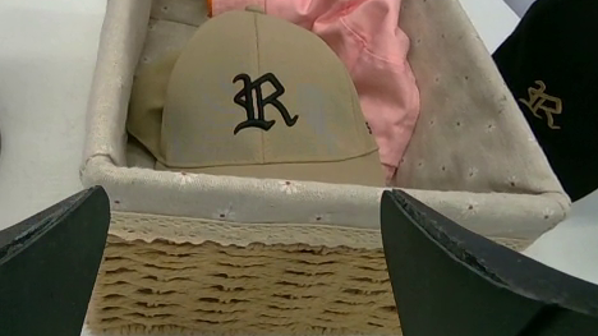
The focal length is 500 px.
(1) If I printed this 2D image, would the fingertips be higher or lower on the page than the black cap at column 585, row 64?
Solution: Lower.
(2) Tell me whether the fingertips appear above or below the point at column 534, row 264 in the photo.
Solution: Above.
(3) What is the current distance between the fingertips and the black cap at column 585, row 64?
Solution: 396 mm.
